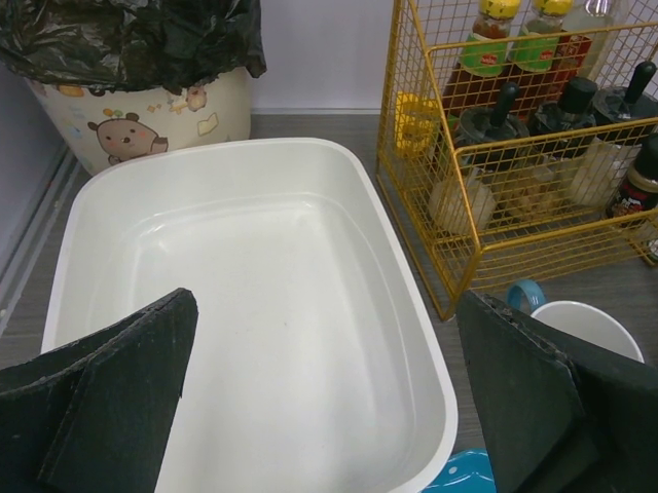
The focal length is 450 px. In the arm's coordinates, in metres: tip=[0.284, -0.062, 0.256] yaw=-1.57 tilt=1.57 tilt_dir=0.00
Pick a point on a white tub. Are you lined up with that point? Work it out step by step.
White tub: at (246, 267)
Where the gripper would land if lowered vertically: (326, 479)
Offset right in the image ≈ -0.086 m
Offset up in the image ≈ 0.195 m
Image right, in the arm's axes = (cos(yaw), sin(yaw)) = (cos(-1.57), sin(-1.57)) = (0.001, -1.000)
Image up, in the arm's axes = (-sin(yaw), cos(yaw)) = (1.000, 0.001)
Move = offset right × image right + offset up × image up = -0.086 × (0.001, -1.000) + 0.195 × (1.000, 0.001) = (0.195, 0.086) m
Goal = tip + move = (0.284, -0.062) + (0.195, 0.086) = (0.479, 0.024) m
Length of the move = √(0.195² + 0.086²) = 0.213 m
Lined up (within 0.02 m)? 0.213 ≥ 0.02, so no
